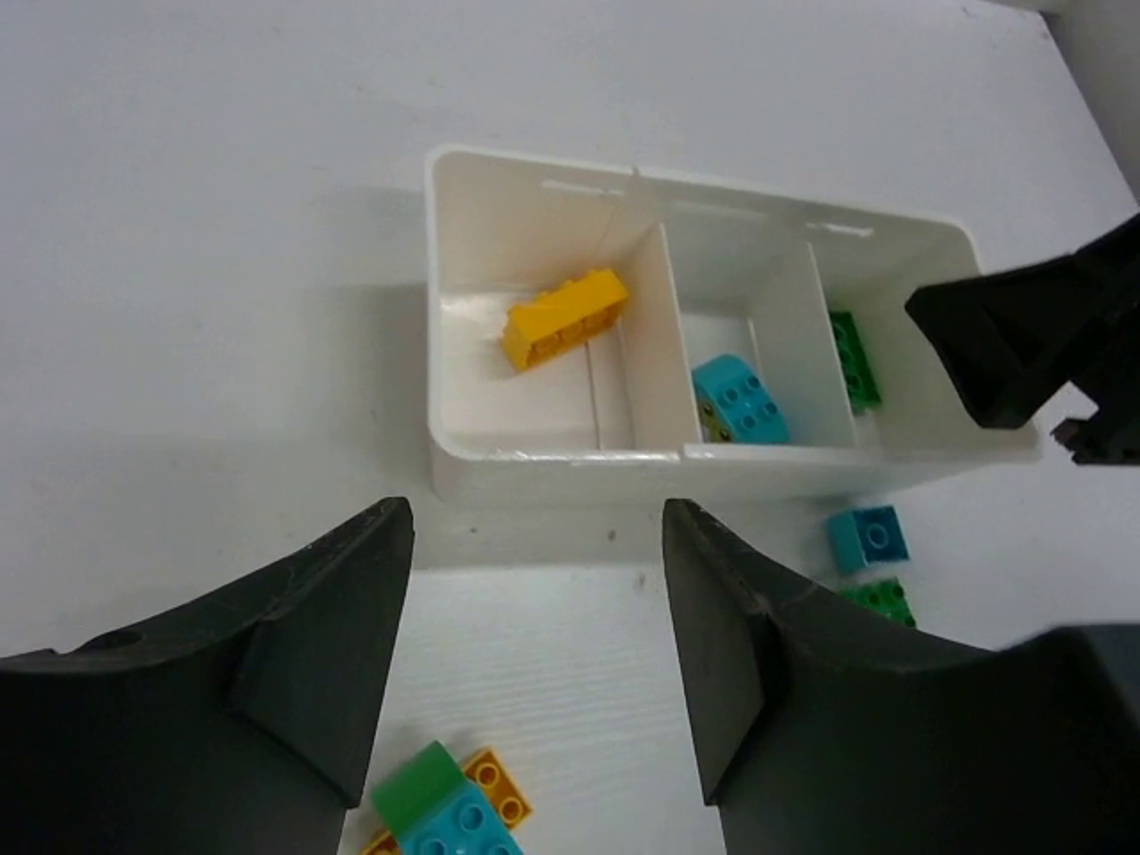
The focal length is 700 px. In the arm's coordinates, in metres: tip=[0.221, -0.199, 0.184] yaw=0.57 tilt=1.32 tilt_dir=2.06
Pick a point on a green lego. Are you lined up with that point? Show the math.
Green lego: pixel (864, 396)
Going straight down, the gripper lands at: (442, 633)
Error right in the image ≈ 0.244 m
Error up in the image ≈ 0.148 m
Image right, in the arm's axes = (cos(yaw), sin(yaw)) = (cos(0.57), sin(0.57)) = (0.842, 0.540)
Image up, in the arm's axes = (-sin(yaw), cos(yaw)) = (-0.540, 0.842)
Move = error right * image right + error up * image up = 0.244 * (0.842, 0.540) + 0.148 * (-0.540, 0.842) = (0.126, 0.256) m
Goal = tip + move = (0.221, -0.199) + (0.126, 0.256) = (0.347, 0.057) m
Length of the move = sqrt(0.126^2 + 0.256^2) = 0.285 m
Lined up (within 0.02 m)? 0.285 >= 0.02, so no
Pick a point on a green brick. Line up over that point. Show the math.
Green brick: pixel (430, 779)
Going straight down, the gripper lands at: (442, 633)
Error right in the image ≈ -0.004 m
Error up in the image ≈ -0.058 m
Image right, in the arm's axes = (cos(yaw), sin(yaw)) = (cos(0.57), sin(0.57)) = (0.842, 0.540)
Image up, in the arm's axes = (-sin(yaw), cos(yaw)) = (-0.540, 0.842)
Move = error right * image right + error up * image up = -0.004 * (0.842, 0.540) + (-0.058) * (-0.540, 0.842) = (0.028, -0.051) m
Goal = tip + move = (0.221, -0.199) + (0.028, -0.051) = (0.249, -0.250) m
Length of the move = sqrt(0.028^2 + (-0.051)^2) = 0.058 m
Lined up before moving (within 0.02 m)? 0.058 >= 0.02, so no
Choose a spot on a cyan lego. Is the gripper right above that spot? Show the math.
Cyan lego: pixel (868, 533)
Going straight down, the gripper lands at: (442, 633)
Error right in the image ≈ 0.222 m
Error up in the image ≈ 0.057 m
Image right, in the arm's axes = (cos(yaw), sin(yaw)) = (cos(0.57), sin(0.57)) = (0.842, 0.540)
Image up, in the arm's axes = (-sin(yaw), cos(yaw)) = (-0.540, 0.842)
Move = error right * image right + error up * image up = 0.222 * (0.842, 0.540) + 0.057 * (-0.540, 0.842) = (0.156, 0.168) m
Goal = tip + move = (0.221, -0.199) + (0.156, 0.168) = (0.377, -0.031) m
Length of the move = sqrt(0.156^2 + 0.168^2) = 0.229 m
Lined up (within 0.02 m)? 0.229 >= 0.02, so no
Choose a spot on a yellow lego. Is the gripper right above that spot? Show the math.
Yellow lego: pixel (547, 325)
Going straight down, the gripper lands at: (442, 633)
Error right in the image ≈ 0.037 m
Error up in the image ≈ 0.143 m
Image right, in the arm's axes = (cos(yaw), sin(yaw)) = (cos(0.57), sin(0.57)) = (0.842, 0.540)
Image up, in the arm's axes = (-sin(yaw), cos(yaw)) = (-0.540, 0.842)
Move = error right * image right + error up * image up = 0.037 * (0.842, 0.540) + 0.143 * (-0.540, 0.842) = (-0.046, 0.140) m
Goal = tip + move = (0.221, -0.199) + (-0.046, 0.140) = (0.175, -0.059) m
Length of the move = sqrt((-0.046)^2 + 0.140^2) = 0.147 m
Lined up (within 0.02 m)? 0.147 >= 0.02, so no
